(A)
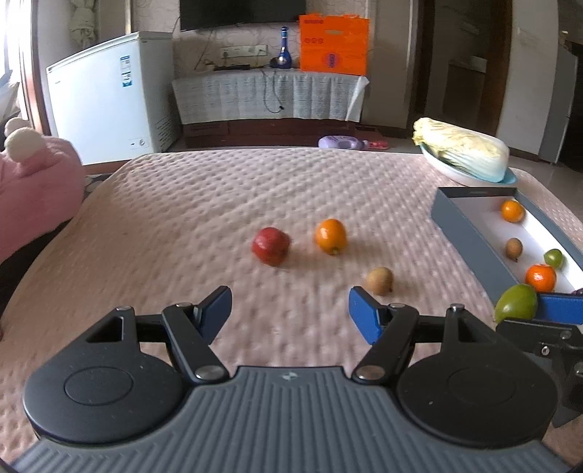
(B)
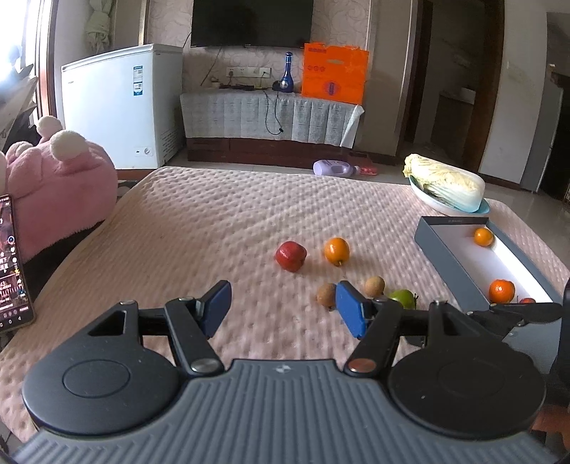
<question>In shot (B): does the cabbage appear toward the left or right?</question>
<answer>right</answer>
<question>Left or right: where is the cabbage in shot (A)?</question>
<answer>right</answer>
